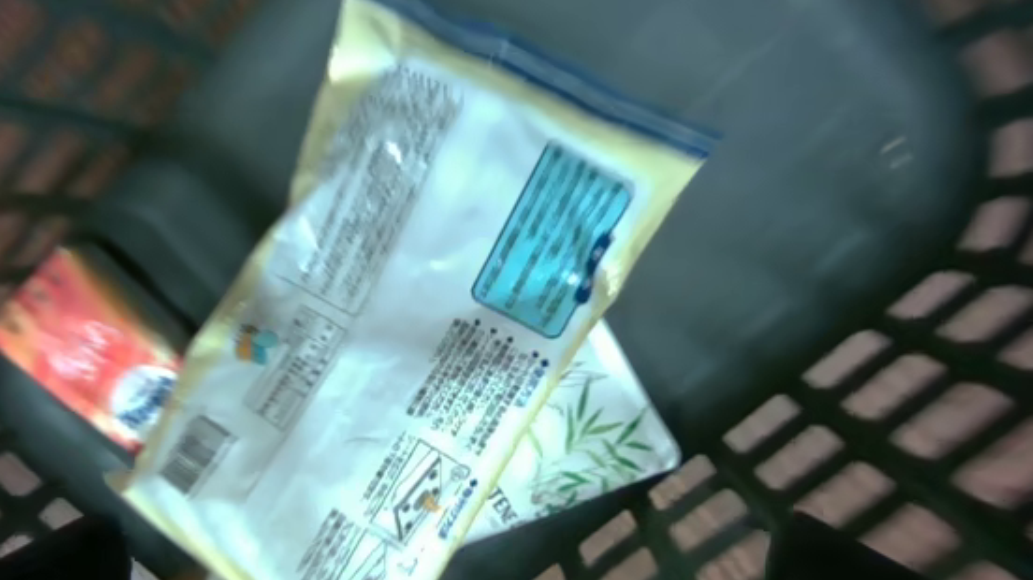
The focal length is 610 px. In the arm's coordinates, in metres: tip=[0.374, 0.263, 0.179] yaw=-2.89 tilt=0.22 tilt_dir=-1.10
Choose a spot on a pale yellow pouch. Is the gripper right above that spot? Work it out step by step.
Pale yellow pouch: pixel (491, 180)
Spot straight below the gripper: (450, 351)
Gap right in the image ~ 0.012 m
Gap up in the image ~ 0.056 m
Image right, in the arm's axes = (cos(yaw), sin(yaw)) = (cos(-2.89), sin(-2.89)) = (-0.969, -0.249)
Image up, in the arm's axes = (-sin(yaw), cos(yaw)) = (0.249, -0.969)
Move = gap right * image right + gap up * image up = 0.012 * (-0.969, -0.249) + 0.056 * (0.249, -0.969) = (0.002, -0.057) m
New position = tip + move = (0.374, 0.263) + (0.002, -0.057) = (0.376, 0.206) m
Distance to move = sqrt(0.002**2 + (-0.057)**2) = 0.057 m
Lined up (within 0.02 m)? 0.057 >= 0.02, so no
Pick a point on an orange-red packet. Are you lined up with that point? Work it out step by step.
Orange-red packet: pixel (70, 332)
Spot straight below the gripper: (450, 351)
Gap right in the image ~ -0.141 m
Gap up in the image ~ 0.000 m
Image right, in the arm's axes = (cos(yaw), sin(yaw)) = (cos(-2.89), sin(-2.89)) = (-0.969, -0.249)
Image up, in the arm's axes = (-sin(yaw), cos(yaw)) = (0.249, -0.969)
Move = gap right * image right + gap up * image up = -0.141 * (-0.969, -0.249) + 0.000 * (0.249, -0.969) = (0.137, 0.035) m
New position = tip + move = (0.374, 0.263) + (0.137, 0.035) = (0.511, 0.298) m
Distance to move = sqrt(0.137**2 + 0.035**2) = 0.141 m
Lined up (within 0.02 m)? 0.141 >= 0.02, so no
